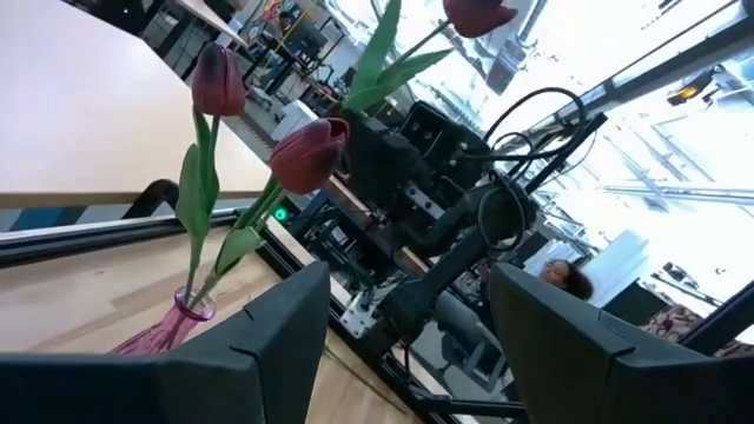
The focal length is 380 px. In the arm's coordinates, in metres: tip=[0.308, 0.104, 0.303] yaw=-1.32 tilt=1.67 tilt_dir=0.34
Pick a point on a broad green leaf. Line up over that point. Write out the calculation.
Broad green leaf: at (244, 240)
Spot straight below the gripper: below the image
Gap right in the image ≈ -0.055 m
Gap up in the image ≈ 0.134 m
Image right, in the arm's axes = (cos(yaw), sin(yaw)) = (cos(-1.32), sin(-1.32)) = (0.248, -0.969)
Image up, in the arm's axes = (-sin(yaw), cos(yaw)) = (0.969, 0.248)
Move = gap right × image right + gap up × image up = -0.055 × (0.248, -0.969) + 0.134 × (0.969, 0.248) = (0.116, 0.087) m
Goal = tip + move = (0.308, 0.104) + (0.116, 0.087) = (0.424, 0.191) m
Distance to move = √(0.116² + 0.087²) = 0.145 m
Lined up before moving (within 0.02 m)? 0.145 ≥ 0.02, so no
